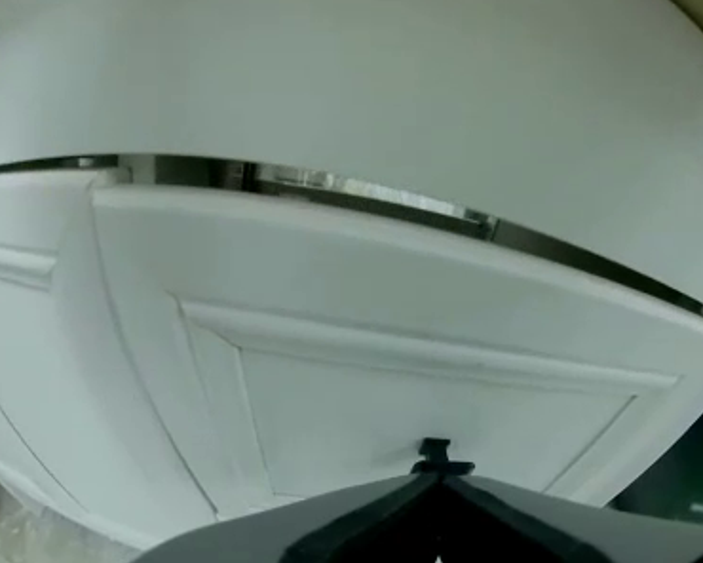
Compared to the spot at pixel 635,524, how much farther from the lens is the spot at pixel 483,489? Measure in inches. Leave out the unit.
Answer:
1.5
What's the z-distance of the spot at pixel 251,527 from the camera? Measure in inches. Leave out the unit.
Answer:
2.4
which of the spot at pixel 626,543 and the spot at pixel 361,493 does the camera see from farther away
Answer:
spot at pixel 361,493
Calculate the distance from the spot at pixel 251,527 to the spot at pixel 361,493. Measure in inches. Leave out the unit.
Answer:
1.4
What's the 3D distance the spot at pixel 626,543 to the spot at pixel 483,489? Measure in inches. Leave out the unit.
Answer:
1.9
